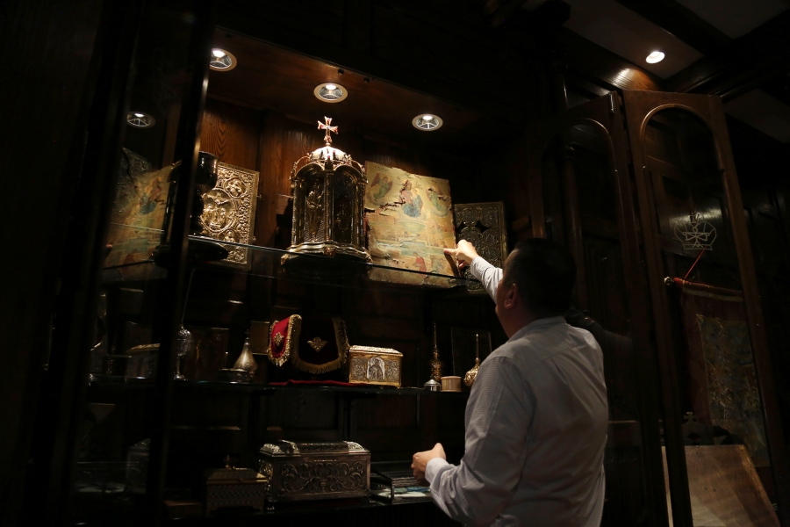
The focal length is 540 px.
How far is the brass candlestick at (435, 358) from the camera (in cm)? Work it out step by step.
Edge pixels: (436, 324), (430, 384)
True span ≈ 29.1 cm
Apparent span = √((436 - 430)² + (384 - 324)²) = 60 px
Distance = focal length · true span / apparent span = 540 · 29.1 / 60 = 261.9 cm
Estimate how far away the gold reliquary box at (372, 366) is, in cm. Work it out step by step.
Edge pixels: (348, 366), (401, 366)
True span ≈ 21.9 cm
Apparent span = 401 - 348 = 53 px
Distance = focal length · true span / apparent span = 540 · 21.9 / 53 = 223.1 cm
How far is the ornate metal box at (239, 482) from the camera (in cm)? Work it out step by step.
Edge pixels: (205, 484), (267, 484)
True span ≈ 20.4 cm
Apparent span = 267 - 205 = 62 px
Distance = focal length · true span / apparent span = 540 · 20.4 / 62 = 177.7 cm
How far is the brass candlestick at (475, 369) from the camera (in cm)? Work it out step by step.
Edge pixels: (478, 334), (464, 384)
True span ≈ 24.8 cm
Apparent span = √((478 - 464)² + (384 - 334)²) = 52 px
Distance = focal length · true span / apparent span = 540 · 24.8 / 52 = 257.5 cm
